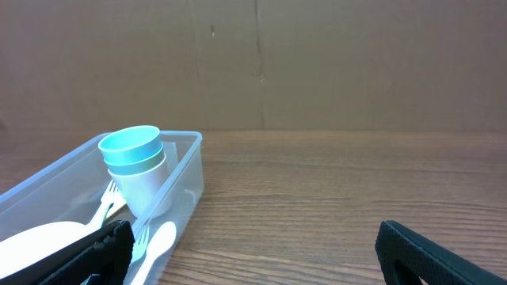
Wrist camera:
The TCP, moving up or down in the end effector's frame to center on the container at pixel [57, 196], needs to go 13.9 centimetres down.
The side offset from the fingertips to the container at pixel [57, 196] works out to 26.2 centimetres to the left.
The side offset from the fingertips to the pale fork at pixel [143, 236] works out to 10.2 centimetres to the left.
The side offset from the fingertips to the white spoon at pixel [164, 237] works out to 10.8 centimetres to the left.
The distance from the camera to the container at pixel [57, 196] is 34.2 centimetres.
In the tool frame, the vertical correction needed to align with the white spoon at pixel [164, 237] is 16.7 centimetres down.
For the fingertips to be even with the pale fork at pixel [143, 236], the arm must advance 11.0 centimetres.
